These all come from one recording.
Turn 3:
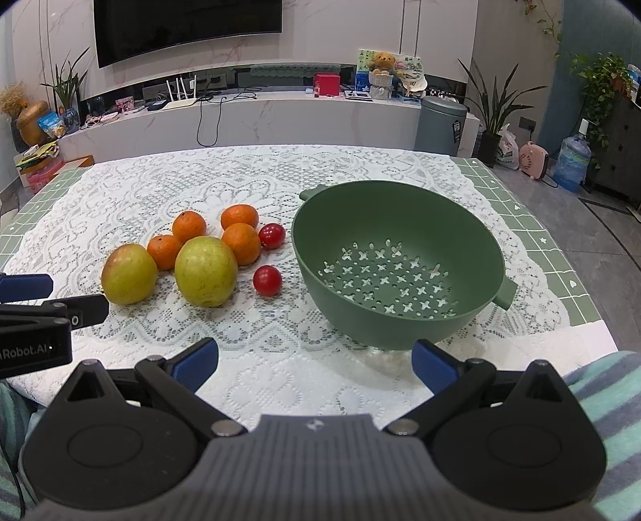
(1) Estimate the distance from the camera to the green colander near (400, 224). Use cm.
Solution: The z-distance from the camera to the green colander near (400, 224) is 34.7 centimeters.
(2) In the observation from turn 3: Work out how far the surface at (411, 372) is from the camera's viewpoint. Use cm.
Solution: The distance between the lens and the surface at (411, 372) is 24.8 centimeters.
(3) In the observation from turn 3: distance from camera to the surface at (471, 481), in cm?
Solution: The surface at (471, 481) is at a depth of 3.7 centimeters.
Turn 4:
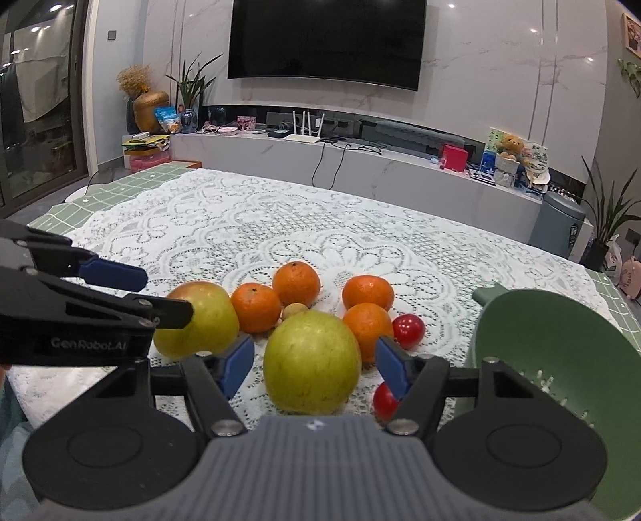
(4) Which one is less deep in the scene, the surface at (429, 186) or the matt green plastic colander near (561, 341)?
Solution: Of the surface at (429, 186) and the matt green plastic colander near (561, 341), nearest the camera position is the matt green plastic colander near (561, 341).
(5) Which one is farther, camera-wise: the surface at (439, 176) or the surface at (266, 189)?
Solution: Comparing the surface at (439, 176) with the surface at (266, 189), the object at greater depth is the surface at (439, 176).
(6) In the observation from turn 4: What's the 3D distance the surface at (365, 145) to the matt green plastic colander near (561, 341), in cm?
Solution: The distance from the surface at (365, 145) to the matt green plastic colander near (561, 341) is 165.3 centimeters.
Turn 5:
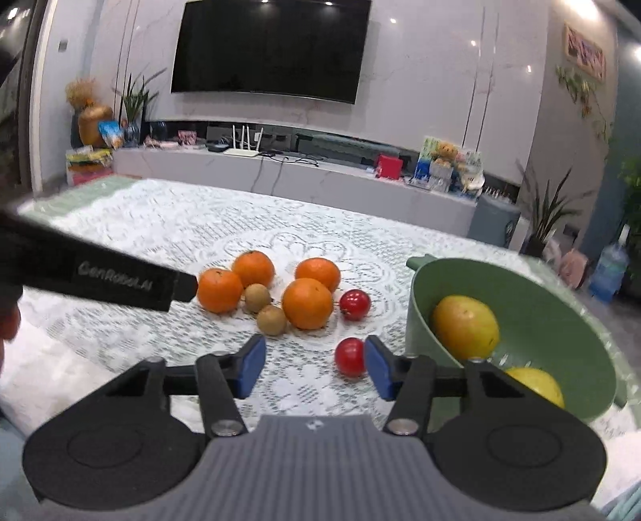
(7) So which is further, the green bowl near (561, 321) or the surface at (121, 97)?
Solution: Of the green bowl near (561, 321) and the surface at (121, 97), the more distant from the viewpoint is the surface at (121, 97).
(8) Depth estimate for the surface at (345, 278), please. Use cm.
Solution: The surface at (345, 278) appears at a camera distance of 36.8 centimeters.
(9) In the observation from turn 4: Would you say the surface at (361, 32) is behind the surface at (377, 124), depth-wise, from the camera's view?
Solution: no
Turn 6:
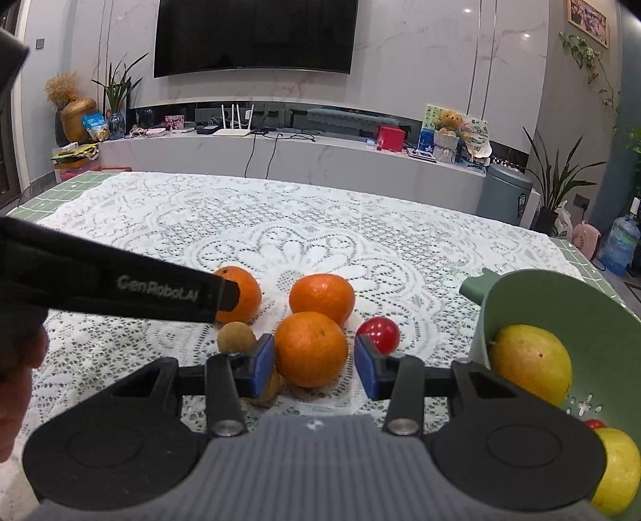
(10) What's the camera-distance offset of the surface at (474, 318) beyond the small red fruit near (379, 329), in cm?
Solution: The additional distance from the camera to the surface at (474, 318), beyond the small red fruit near (379, 329), is 5.4 centimeters.
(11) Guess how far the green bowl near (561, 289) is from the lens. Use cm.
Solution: Relative to the camera, the green bowl near (561, 289) sits at a depth of 16.8 centimeters.
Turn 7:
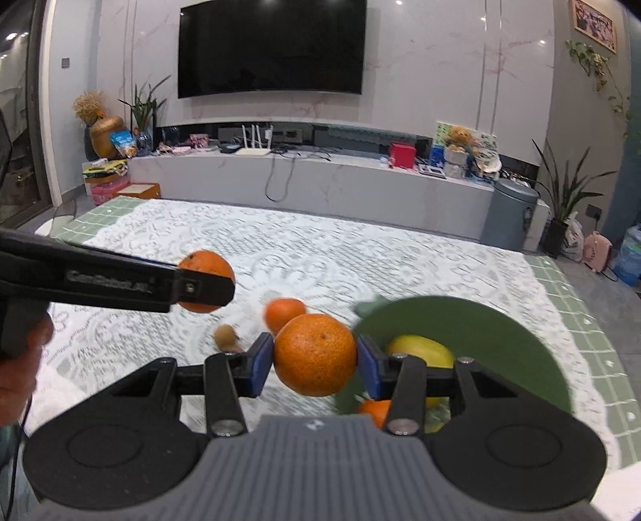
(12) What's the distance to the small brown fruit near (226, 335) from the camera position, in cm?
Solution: Measured from the camera, the small brown fruit near (226, 335) is 29.5 centimeters away.
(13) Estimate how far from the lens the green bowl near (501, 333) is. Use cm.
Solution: From where the picture was taken, the green bowl near (501, 333) is about 24.1 centimeters away.
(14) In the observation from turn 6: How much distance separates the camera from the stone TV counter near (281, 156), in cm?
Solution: The estimated depth of the stone TV counter near (281, 156) from the camera is 147.8 centimeters.
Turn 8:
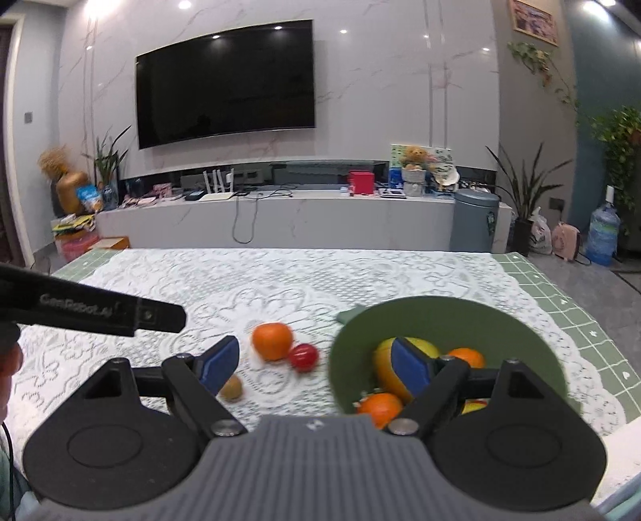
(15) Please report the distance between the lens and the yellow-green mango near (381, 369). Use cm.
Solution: The distance between the lens and the yellow-green mango near (381, 369) is 25.3 centimeters.
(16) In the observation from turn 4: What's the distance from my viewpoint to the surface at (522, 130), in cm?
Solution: In camera coordinates, the surface at (522, 130) has a depth of 129.9 centimeters.
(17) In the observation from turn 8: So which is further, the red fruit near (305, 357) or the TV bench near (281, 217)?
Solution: Of the red fruit near (305, 357) and the TV bench near (281, 217), the one sitting further away is the TV bench.
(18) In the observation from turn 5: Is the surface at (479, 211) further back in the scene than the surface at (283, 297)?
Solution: yes
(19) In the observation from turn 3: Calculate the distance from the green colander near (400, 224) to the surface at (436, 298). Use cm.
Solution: The straight-line distance between the green colander near (400, 224) and the surface at (436, 298) is 9.8 centimeters.
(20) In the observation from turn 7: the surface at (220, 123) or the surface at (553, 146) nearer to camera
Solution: In the comparison between the surface at (220, 123) and the surface at (553, 146), the closer to the camera is the surface at (553, 146).
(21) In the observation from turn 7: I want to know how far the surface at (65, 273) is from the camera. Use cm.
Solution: The range from the camera to the surface at (65, 273) is 7.8 centimeters.
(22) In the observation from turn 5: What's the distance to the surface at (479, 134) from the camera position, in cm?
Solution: The surface at (479, 134) has a depth from the camera of 155.0 centimeters.
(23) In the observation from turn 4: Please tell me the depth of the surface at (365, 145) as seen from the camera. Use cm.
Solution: The surface at (365, 145) appears at a camera distance of 164.3 centimeters.
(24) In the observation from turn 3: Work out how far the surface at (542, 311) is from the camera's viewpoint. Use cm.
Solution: Relative to the camera, the surface at (542, 311) sits at a depth of 29.7 centimeters.
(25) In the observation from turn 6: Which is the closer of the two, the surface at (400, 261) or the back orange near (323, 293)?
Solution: Of the surface at (400, 261) and the back orange near (323, 293), nearest the camera position is the back orange near (323, 293).
